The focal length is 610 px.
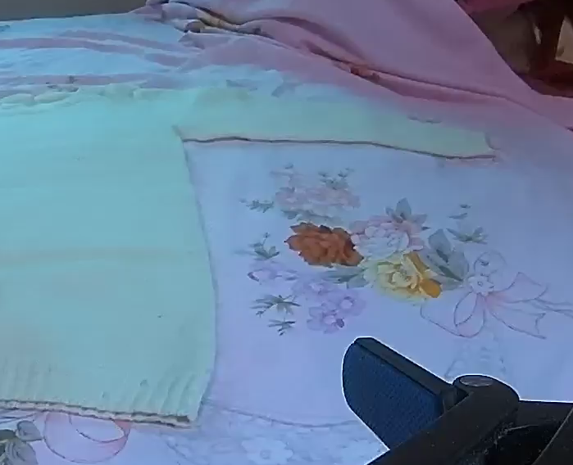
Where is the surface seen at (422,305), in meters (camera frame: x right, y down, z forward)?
(0.098, 0.052, 0.428)

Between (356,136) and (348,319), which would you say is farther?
(356,136)

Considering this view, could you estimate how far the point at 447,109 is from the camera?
31.91 inches

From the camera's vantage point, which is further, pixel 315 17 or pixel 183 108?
pixel 315 17

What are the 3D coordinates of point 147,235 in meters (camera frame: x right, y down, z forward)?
(-0.107, 0.002, 0.460)

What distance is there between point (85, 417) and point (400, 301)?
231 millimetres

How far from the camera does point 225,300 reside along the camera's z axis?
404 millimetres

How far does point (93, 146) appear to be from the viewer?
0.60 meters

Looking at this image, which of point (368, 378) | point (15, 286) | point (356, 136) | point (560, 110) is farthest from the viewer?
point (560, 110)

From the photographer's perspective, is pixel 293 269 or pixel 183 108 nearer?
pixel 293 269

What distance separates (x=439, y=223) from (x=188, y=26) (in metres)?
0.70

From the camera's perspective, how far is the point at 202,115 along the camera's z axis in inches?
27.23

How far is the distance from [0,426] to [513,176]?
1.841ft

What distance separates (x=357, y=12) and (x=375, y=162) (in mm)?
350

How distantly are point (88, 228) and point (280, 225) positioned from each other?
15.5 centimetres

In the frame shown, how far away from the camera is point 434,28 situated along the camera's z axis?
0.87m

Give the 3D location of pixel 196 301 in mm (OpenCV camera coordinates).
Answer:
(-59, 46, 397)

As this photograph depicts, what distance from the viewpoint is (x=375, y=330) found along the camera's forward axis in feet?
1.31

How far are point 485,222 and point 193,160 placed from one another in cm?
29.0

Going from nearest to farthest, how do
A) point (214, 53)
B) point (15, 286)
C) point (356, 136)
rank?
point (15, 286), point (356, 136), point (214, 53)

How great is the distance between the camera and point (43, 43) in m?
1.02

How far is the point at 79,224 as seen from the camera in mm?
461

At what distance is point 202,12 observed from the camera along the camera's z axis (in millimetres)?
1062
